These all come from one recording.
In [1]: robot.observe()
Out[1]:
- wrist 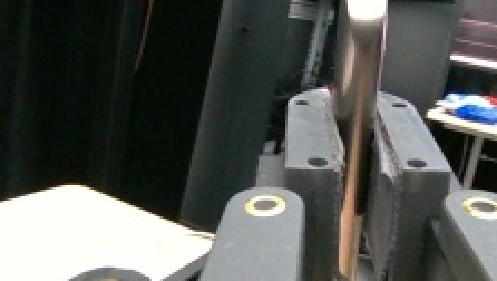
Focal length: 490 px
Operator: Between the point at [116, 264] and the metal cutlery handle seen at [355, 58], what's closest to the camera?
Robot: metal cutlery handle seen at [355, 58]
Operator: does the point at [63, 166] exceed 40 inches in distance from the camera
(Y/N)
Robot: Y
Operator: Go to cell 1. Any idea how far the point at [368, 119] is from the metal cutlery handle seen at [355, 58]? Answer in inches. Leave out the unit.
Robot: 0.5
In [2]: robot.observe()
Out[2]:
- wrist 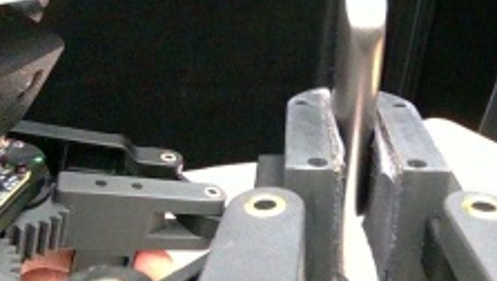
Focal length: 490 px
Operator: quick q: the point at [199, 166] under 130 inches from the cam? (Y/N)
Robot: Y
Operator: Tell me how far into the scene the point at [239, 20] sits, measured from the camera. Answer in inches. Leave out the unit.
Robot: 49.8
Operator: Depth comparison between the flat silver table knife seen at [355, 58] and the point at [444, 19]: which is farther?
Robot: point at [444, 19]
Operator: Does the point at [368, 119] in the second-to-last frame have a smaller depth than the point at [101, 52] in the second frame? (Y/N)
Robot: Y
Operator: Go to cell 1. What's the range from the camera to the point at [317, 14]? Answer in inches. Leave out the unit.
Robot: 80.2
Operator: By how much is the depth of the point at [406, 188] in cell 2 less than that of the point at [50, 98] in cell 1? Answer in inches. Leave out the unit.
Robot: 57.1
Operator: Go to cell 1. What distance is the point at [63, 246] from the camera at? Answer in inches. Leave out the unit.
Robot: 23.4
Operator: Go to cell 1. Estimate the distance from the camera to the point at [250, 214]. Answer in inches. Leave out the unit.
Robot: 2.8
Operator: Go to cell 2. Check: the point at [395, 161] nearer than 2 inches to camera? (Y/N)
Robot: N
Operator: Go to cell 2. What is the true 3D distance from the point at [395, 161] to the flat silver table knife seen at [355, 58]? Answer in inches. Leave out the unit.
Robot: 0.8
